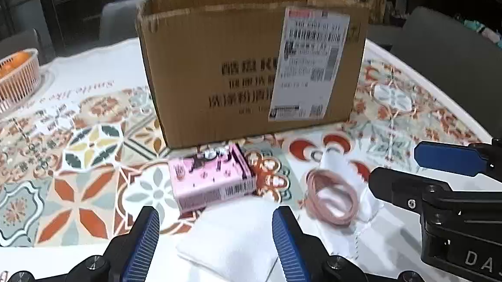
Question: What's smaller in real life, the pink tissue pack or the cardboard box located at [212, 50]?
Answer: the pink tissue pack

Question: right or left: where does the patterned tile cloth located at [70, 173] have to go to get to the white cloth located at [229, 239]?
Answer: right

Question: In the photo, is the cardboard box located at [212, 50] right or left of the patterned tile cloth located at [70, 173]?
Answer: right

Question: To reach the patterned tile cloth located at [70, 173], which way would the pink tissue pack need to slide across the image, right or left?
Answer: left

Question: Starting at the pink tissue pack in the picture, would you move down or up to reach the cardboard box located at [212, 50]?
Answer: up

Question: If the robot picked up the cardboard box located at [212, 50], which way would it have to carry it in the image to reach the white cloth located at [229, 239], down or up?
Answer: down

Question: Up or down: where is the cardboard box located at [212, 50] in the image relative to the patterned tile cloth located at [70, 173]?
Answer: up

